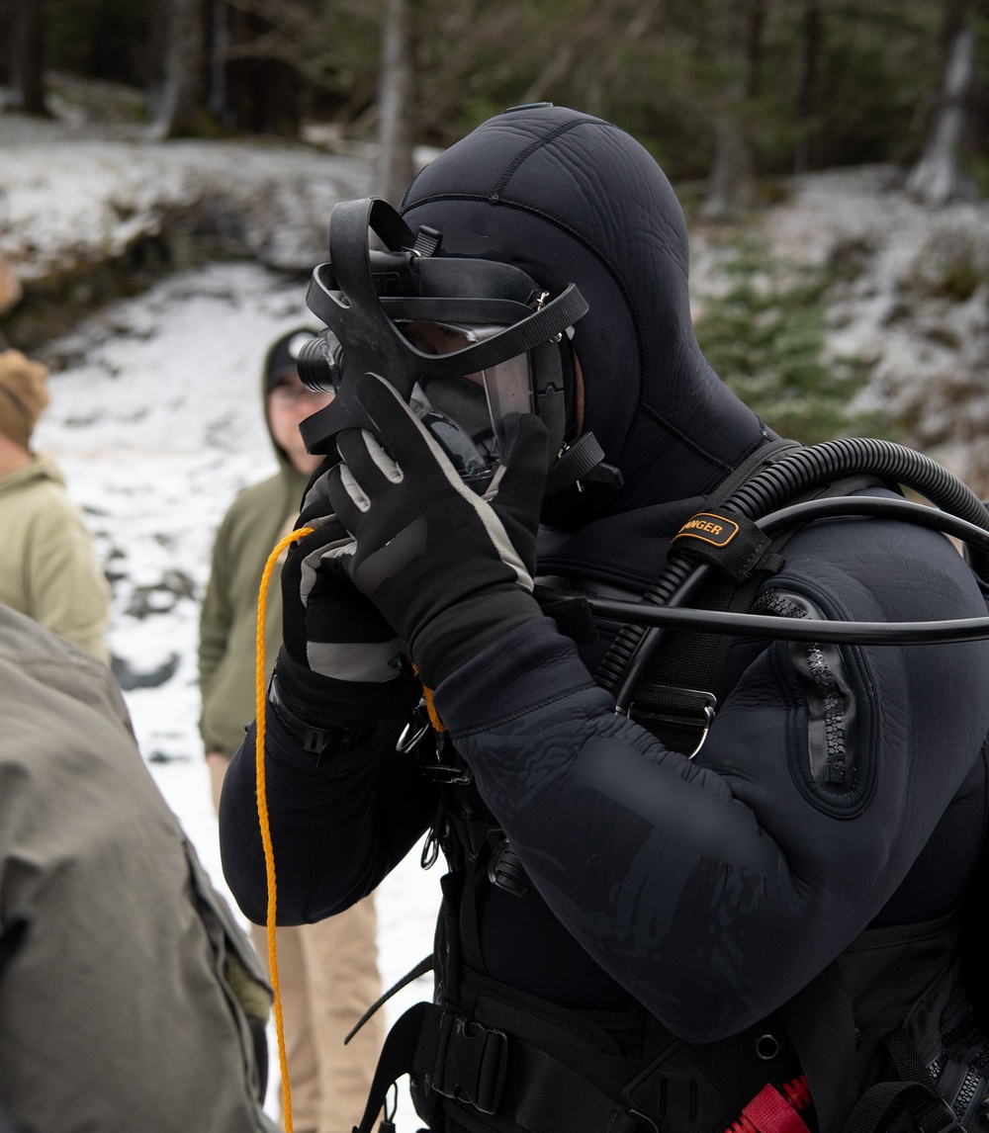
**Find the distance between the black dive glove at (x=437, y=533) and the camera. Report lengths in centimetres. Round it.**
About 106 cm.

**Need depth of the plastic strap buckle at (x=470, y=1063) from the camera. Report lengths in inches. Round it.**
About 47 in.

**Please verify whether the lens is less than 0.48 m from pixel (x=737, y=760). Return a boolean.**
False

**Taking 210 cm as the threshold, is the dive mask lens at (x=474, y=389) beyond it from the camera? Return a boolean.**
False

